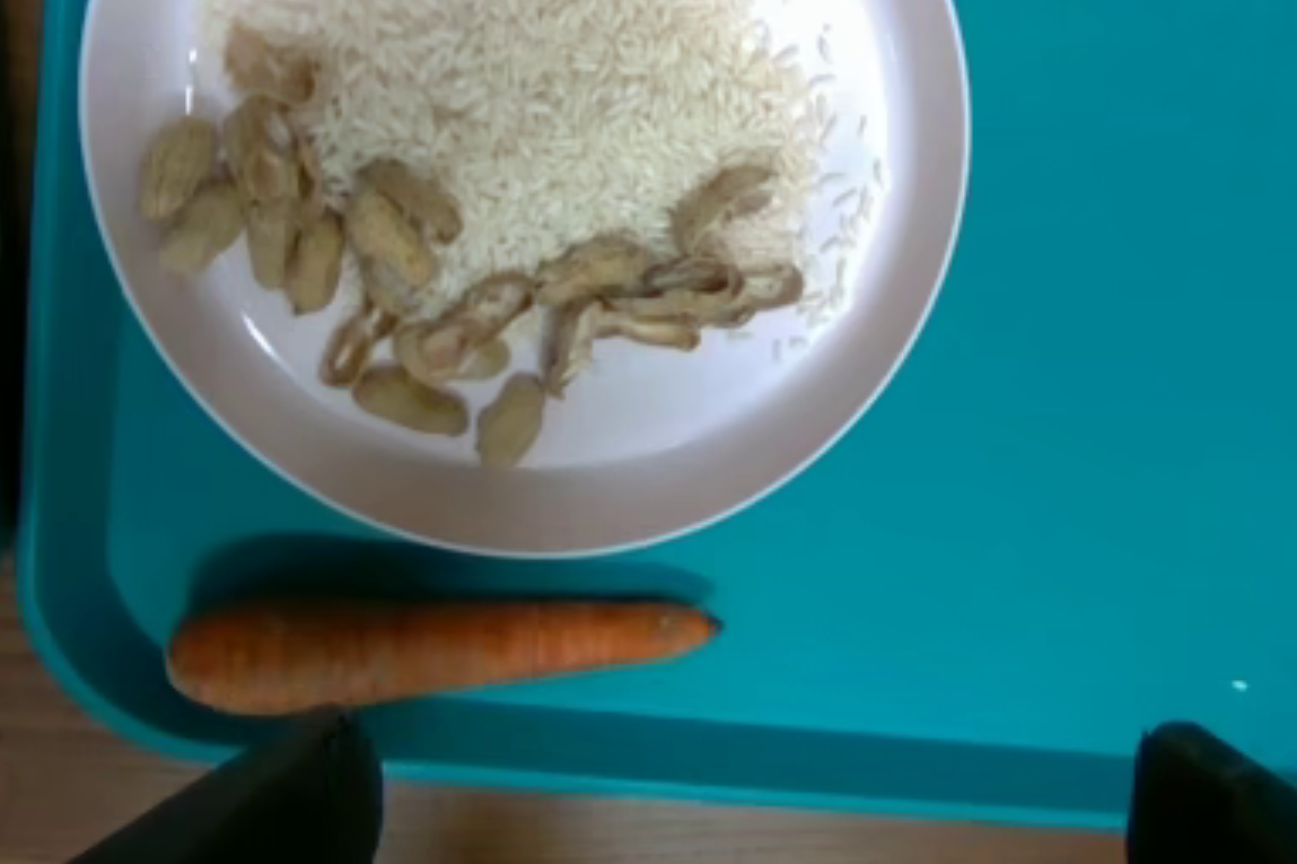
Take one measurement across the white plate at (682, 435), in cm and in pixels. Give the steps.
True size ≈ 18.7 cm
Opposite edges: (86, 159), (966, 159)
Apparent size = 966 - 86 = 880 px
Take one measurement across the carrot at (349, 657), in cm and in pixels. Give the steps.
True size ≈ 11.6 cm
Opposite edges: (171, 657), (668, 657)
Apparent size = 668 - 171 = 497 px
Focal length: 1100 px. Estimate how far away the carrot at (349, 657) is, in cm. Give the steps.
Distance from the camera = focal length · true size / apparent size = 1100 · 11.6 / 497 = 25.7 cm
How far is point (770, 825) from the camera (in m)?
0.32
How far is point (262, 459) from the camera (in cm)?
24.3
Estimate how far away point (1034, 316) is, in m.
0.29
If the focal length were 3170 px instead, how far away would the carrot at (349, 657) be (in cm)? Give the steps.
Distance from the camera = focal length · true size / apparent size = 3170 · 11.6 / 497 = 74.0 cm
